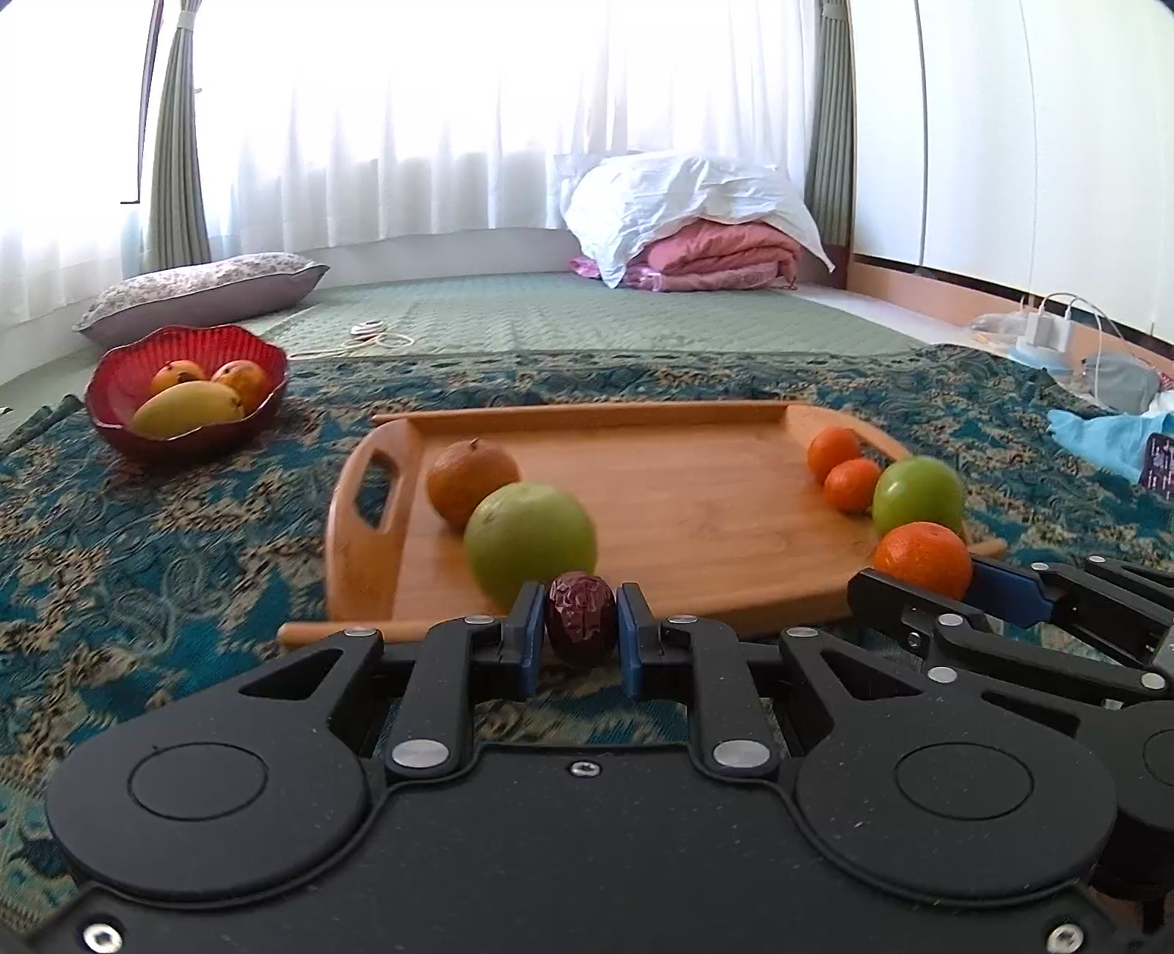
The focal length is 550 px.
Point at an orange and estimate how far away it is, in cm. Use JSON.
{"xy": [923, 555], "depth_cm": 15.0}
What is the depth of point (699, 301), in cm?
122.9
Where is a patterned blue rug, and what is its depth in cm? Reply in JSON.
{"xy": [144, 588], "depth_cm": 23.5}
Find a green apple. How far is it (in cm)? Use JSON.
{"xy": [527, 531], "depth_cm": 21.6}
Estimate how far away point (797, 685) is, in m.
0.08
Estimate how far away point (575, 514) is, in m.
0.23
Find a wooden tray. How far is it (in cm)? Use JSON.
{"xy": [706, 508], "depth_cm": 32.7}
